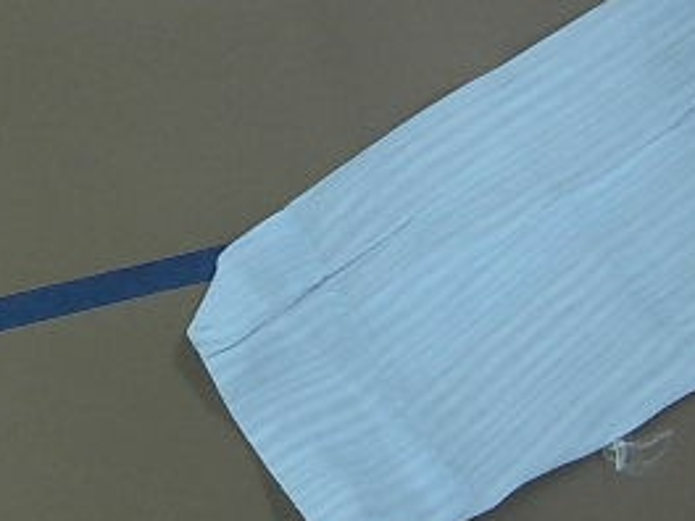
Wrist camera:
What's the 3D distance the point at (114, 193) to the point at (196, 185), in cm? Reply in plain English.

They're about 2.6 cm apart.

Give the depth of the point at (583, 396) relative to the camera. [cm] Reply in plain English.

Looks like 40.9 cm.

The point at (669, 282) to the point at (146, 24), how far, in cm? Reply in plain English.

Best guess: 19.3 cm.

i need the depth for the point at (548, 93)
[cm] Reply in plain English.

Approximately 42.3 cm.

